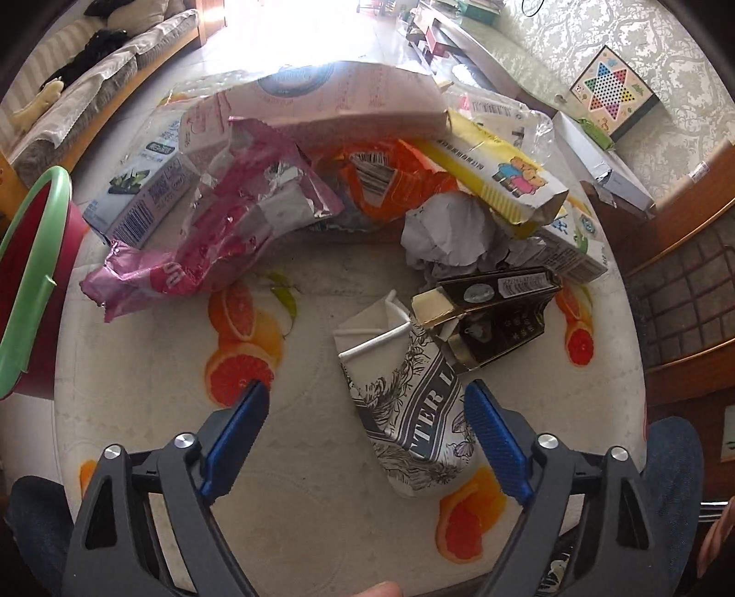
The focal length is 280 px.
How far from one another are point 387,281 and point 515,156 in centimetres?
10.5

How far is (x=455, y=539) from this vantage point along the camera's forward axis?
122 millimetres

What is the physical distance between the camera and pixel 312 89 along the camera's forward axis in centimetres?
11.2

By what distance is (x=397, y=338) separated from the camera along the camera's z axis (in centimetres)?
9.3

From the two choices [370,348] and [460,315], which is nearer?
[370,348]

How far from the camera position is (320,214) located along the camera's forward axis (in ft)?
0.388

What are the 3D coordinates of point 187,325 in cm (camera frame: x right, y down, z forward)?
(-10.6, 0.9, 14.1)

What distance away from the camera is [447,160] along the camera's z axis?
12.8cm

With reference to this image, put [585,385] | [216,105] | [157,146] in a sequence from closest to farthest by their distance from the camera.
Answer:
1. [216,105]
2. [157,146]
3. [585,385]

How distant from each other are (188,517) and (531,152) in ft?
1.021

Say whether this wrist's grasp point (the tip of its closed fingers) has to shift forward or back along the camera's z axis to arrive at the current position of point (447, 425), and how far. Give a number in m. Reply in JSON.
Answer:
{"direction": "back", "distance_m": 0.028}

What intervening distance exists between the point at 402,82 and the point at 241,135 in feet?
0.280

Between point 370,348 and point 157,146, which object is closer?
point 370,348

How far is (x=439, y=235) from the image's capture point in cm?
12.7

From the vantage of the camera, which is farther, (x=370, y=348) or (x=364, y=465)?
(x=364, y=465)

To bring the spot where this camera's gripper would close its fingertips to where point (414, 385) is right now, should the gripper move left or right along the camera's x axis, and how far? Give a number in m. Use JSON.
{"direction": "right", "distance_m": 0.018}

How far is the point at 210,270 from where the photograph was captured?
122 mm

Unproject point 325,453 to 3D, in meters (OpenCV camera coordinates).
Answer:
(-0.022, 0.075, 0.132)

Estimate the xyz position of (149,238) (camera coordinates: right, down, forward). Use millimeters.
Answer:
(-157, -51, 154)

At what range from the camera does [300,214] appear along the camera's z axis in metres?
0.118

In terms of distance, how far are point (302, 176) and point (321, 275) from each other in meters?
0.063

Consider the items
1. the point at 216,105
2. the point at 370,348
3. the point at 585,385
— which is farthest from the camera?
the point at 585,385

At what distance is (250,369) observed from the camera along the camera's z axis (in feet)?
0.459

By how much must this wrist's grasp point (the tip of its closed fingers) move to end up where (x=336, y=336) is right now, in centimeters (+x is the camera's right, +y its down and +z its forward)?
(-1.7, -2.0, 1.8)

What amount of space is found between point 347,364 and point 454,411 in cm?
5.3

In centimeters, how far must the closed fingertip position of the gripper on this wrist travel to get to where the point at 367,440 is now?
3.4

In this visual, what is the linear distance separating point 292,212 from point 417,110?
0.257ft
